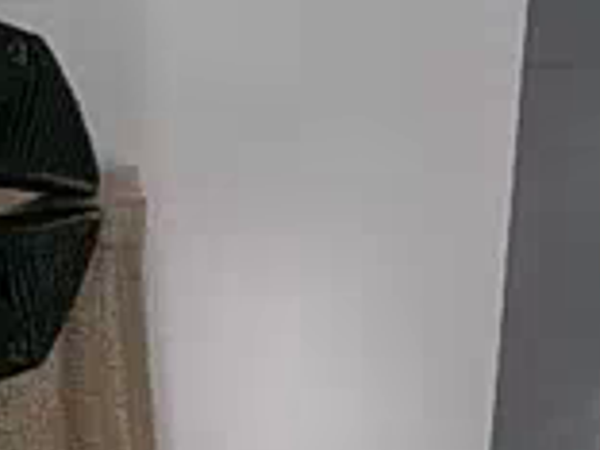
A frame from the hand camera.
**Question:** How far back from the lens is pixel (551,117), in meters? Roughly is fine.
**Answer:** 1.79

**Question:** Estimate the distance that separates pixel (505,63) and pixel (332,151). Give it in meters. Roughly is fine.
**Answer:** 0.11

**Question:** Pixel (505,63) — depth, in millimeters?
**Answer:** 392

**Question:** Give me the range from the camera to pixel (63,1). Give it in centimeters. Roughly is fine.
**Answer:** 26

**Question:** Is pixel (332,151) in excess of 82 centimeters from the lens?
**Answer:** Nope

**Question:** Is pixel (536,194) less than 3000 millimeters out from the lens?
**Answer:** Yep

